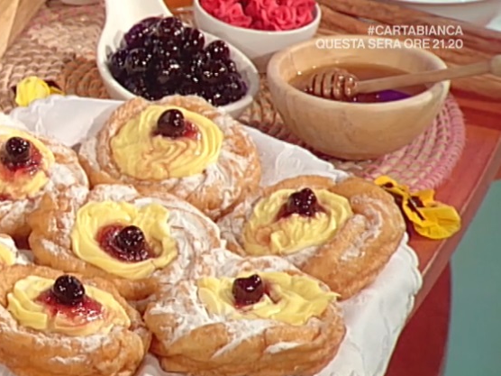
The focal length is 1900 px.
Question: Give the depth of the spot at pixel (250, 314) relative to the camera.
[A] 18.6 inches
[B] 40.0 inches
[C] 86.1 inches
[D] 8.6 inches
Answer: B

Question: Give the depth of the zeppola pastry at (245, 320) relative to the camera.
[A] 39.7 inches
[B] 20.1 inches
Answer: A

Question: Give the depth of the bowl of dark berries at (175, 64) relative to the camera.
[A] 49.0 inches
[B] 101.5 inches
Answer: A

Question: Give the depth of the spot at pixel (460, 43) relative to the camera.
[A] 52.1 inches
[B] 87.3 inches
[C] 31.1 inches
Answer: A

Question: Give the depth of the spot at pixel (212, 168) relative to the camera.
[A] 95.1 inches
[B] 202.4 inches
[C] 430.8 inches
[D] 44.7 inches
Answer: D

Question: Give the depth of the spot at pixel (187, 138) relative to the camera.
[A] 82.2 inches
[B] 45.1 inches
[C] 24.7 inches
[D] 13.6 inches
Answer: B

